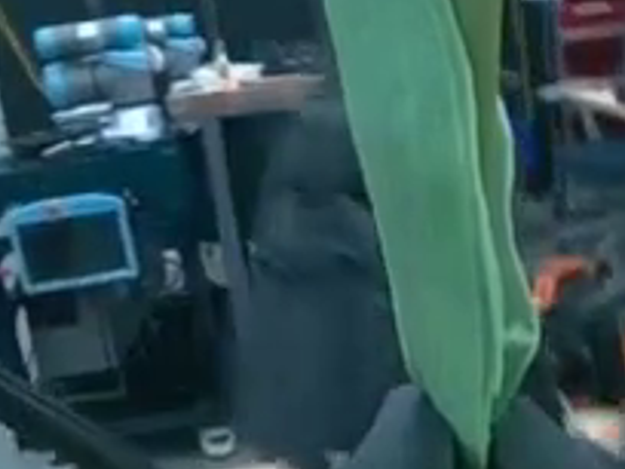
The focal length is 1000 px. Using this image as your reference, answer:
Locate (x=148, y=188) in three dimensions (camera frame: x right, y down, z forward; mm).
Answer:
(-427, -119, 2659)

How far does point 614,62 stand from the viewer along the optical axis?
412.0cm

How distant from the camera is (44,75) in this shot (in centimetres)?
271.0

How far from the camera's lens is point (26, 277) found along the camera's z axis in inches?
101.91

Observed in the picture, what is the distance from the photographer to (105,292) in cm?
269.3

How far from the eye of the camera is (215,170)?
2736 mm

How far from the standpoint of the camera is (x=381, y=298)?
282 mm

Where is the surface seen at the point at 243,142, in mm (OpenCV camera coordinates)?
(-183, -250, 2742)

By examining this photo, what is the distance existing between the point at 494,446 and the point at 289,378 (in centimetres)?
19.6

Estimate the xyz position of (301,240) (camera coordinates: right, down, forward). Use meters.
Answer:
(-0.003, 0.002, 0.295)

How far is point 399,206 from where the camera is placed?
0.10 m

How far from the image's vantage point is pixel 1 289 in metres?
2.67

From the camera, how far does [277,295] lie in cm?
29.3
